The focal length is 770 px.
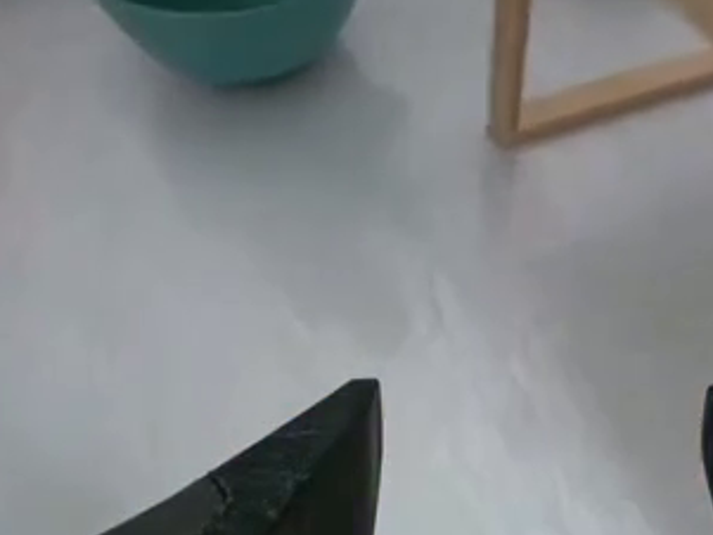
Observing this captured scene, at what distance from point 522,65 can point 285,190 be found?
0.468ft

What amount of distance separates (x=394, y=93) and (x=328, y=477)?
1.344 feet

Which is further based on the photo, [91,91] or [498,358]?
[91,91]

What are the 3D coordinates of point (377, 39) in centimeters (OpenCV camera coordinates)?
(1.6, -14.7, 50.1)

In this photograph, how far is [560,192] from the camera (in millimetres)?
409

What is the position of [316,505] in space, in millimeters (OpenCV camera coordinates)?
(-4, 24, 77)

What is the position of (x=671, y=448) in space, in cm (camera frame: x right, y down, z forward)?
(13.5, 7.8, 31.2)

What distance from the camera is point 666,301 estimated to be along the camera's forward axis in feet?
1.179

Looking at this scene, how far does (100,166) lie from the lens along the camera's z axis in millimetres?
446

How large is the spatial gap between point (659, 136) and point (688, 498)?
0.732 ft

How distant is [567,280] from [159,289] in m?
0.200

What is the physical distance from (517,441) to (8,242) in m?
0.274

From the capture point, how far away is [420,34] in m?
0.503

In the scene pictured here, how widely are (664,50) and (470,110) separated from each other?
14.3 cm

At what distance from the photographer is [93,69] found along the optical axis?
1.632 ft

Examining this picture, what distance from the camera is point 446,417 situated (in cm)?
33.2

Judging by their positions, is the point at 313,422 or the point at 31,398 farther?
the point at 31,398

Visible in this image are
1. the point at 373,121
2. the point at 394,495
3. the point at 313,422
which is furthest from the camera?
the point at 373,121

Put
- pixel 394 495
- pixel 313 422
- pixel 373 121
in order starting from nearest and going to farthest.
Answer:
pixel 313 422 < pixel 394 495 < pixel 373 121

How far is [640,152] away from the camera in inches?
16.71

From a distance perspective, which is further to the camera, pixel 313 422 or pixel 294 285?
pixel 294 285

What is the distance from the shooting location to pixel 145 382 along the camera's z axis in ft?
1.181

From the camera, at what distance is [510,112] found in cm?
41.4
